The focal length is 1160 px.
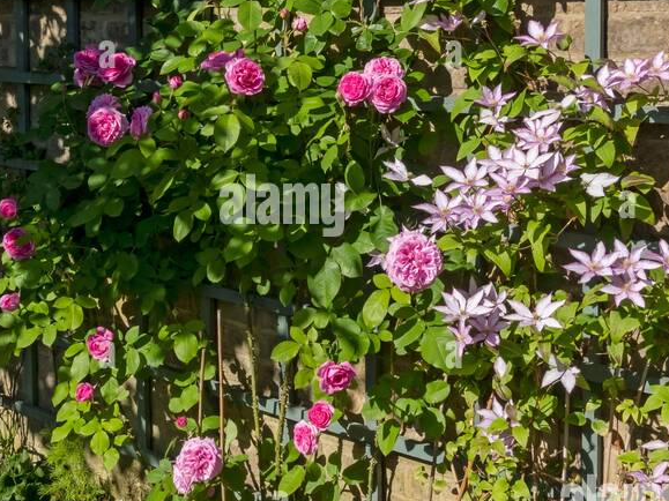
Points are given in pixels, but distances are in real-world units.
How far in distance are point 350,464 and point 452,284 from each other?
0.87m

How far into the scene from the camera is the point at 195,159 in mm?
4129

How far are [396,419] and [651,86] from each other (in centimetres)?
138

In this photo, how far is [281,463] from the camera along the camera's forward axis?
438cm

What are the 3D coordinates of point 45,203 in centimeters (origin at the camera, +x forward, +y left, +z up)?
(462, 116, 19)

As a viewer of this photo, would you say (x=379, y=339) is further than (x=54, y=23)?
No

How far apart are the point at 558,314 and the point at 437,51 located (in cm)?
101

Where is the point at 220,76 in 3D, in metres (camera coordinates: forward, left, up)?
(4.17, 0.41, 0.63)

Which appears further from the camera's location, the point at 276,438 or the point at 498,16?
the point at 276,438

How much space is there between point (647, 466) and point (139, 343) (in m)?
2.09

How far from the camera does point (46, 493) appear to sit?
5.29 meters

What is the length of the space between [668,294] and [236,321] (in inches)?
75.3

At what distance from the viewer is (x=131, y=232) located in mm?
4547

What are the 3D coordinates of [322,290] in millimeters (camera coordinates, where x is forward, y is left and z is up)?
(3927, 41, -135)

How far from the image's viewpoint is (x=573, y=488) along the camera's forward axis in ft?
12.3

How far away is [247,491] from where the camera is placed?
4.44 m

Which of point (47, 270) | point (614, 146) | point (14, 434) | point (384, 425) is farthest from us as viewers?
point (14, 434)

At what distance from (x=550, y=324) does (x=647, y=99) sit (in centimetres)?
71

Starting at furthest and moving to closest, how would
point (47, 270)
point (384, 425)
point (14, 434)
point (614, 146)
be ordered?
point (14, 434)
point (47, 270)
point (384, 425)
point (614, 146)

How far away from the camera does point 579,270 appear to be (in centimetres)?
340

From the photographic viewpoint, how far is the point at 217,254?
13.7 feet

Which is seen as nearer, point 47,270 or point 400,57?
point 400,57

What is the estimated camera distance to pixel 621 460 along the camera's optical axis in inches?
138
